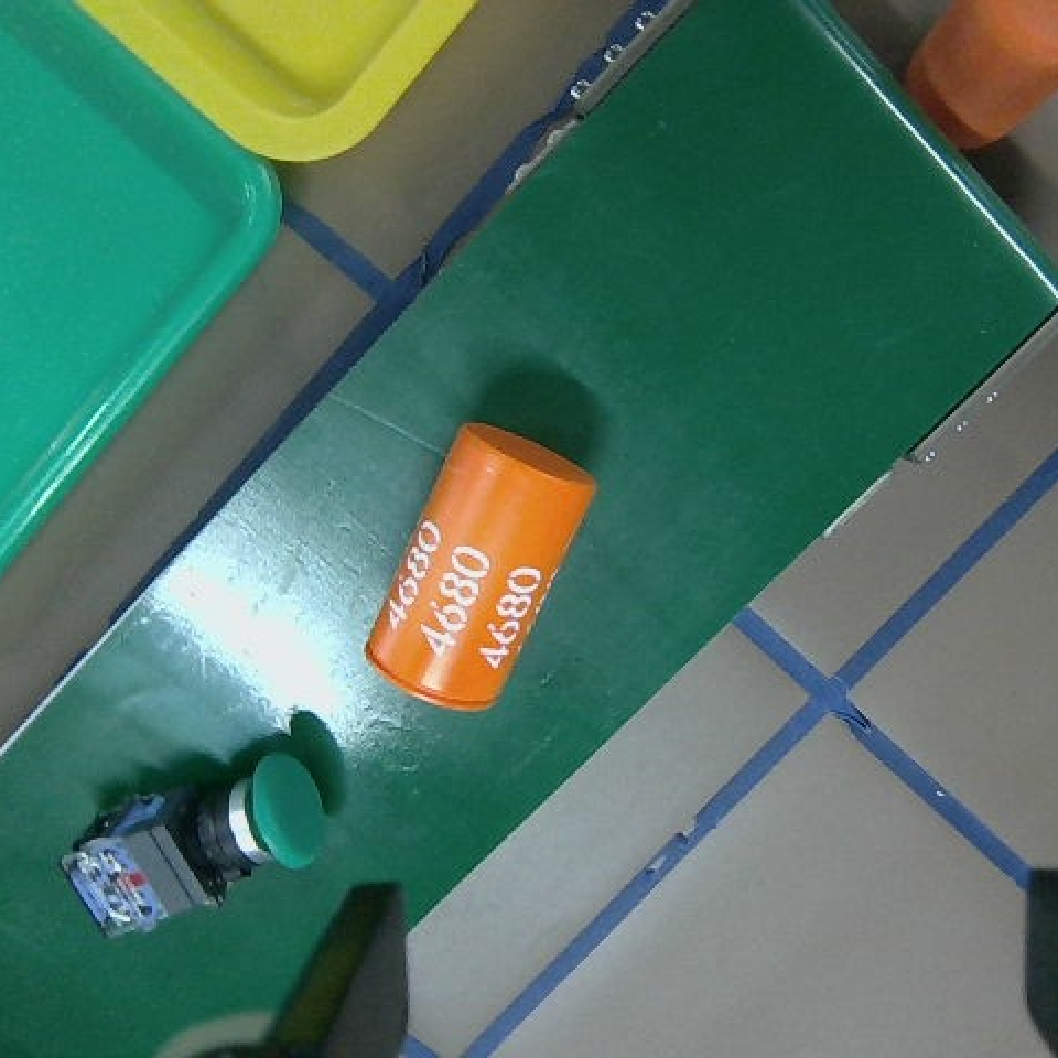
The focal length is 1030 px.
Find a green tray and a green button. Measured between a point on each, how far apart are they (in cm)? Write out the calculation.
Green tray: at (95, 219), depth: about 38.0 cm
Green button: at (287, 814), depth: about 34.8 cm
Offset across the image: about 22.8 cm
Depth offset = 38.0 - 34.8 = 3.2 cm
Total distance = sqrt(offset across the image^2 + depth offset^2) = sqrt(22.8^2 + 3.2^2) = 23.0 cm
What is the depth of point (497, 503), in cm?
31.3
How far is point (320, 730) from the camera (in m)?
0.357
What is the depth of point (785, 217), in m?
0.326
